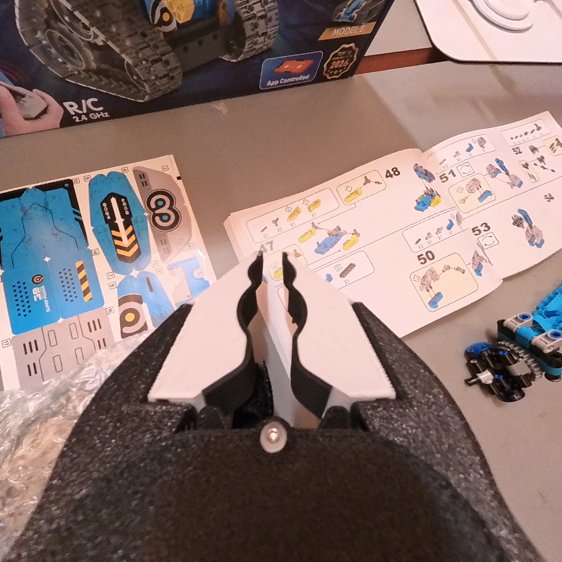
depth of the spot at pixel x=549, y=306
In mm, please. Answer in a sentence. The z-distance from the camera to the spot at pixel x=549, y=306 is 202 mm.
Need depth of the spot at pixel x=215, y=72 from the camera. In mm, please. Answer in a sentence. The spot at pixel x=215, y=72 appears at a camera distance of 180 mm.
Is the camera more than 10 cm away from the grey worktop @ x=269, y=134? Yes.
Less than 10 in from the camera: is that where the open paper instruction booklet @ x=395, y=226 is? Yes.
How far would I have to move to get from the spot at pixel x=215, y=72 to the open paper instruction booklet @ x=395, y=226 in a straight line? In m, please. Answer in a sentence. The distance separating the spot at pixel x=215, y=72 and the open paper instruction booklet @ x=395, y=226 is roughly 0.18 m.
